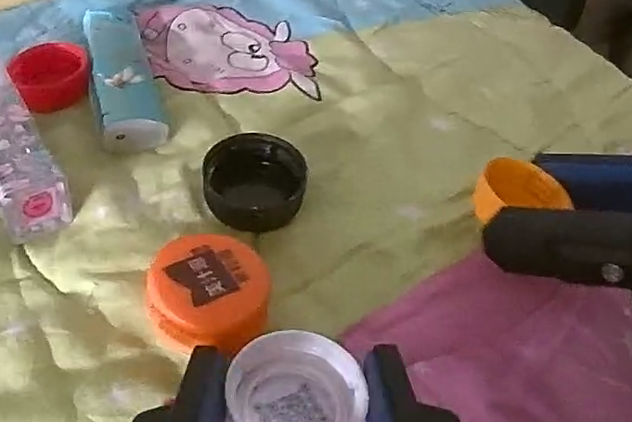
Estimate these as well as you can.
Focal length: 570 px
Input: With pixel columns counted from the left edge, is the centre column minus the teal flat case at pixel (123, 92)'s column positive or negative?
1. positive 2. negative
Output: 1
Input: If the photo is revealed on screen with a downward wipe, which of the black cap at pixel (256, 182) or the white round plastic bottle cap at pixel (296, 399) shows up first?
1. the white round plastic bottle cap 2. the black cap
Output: 2
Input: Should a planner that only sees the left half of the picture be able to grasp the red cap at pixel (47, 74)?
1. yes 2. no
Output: 1
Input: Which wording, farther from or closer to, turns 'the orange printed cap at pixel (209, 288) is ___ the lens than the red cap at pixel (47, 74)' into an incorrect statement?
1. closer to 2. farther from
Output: 2
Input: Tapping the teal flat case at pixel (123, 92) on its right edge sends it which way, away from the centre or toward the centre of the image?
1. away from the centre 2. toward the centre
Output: 1
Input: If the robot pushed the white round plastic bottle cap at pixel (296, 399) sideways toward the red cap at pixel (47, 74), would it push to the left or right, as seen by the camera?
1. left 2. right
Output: 1
